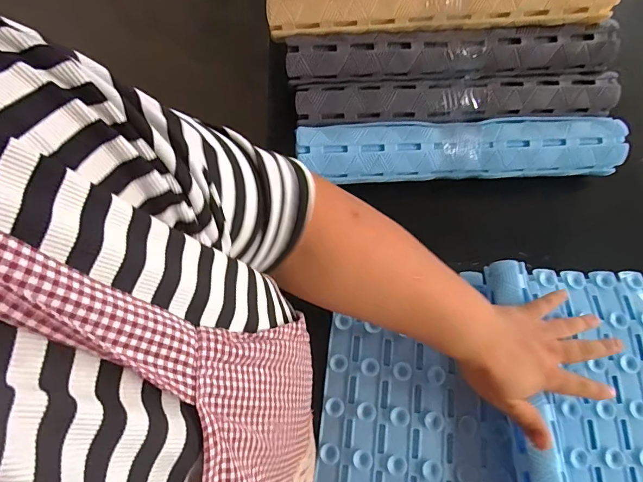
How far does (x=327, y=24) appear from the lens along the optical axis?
1.584 ft

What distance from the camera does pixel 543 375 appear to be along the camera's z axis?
1.254 ft

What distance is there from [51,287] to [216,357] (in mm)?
79

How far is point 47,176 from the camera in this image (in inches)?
5.89

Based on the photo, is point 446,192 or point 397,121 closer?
point 397,121

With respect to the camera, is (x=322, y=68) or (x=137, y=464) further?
(x=322, y=68)

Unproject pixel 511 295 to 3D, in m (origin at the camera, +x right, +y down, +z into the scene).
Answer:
(0.206, 0.059, 0.447)

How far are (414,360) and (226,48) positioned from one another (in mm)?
1768

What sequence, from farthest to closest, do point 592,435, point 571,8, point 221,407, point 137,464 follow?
point 571,8, point 592,435, point 221,407, point 137,464

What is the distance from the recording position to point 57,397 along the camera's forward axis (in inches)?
5.27

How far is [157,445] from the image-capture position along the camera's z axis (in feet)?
0.54

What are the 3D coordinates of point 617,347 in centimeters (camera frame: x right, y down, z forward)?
(30.4, 10.9, 42.4)

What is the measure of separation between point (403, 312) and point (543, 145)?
303 millimetres

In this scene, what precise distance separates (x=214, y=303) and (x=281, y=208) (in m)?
0.10

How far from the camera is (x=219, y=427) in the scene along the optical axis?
18.6 centimetres

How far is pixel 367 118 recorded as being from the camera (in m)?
0.52

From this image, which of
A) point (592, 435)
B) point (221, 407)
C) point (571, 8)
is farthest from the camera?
point (571, 8)

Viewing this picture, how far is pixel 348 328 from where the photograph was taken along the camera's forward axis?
18.79 inches

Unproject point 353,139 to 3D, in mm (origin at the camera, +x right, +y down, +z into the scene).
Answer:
(39, -121, 495)

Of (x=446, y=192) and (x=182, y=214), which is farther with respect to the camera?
(x=446, y=192)

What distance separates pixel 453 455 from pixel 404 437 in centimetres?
5.3

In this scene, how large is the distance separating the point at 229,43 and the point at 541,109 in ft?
5.33

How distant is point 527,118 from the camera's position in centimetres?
52.5
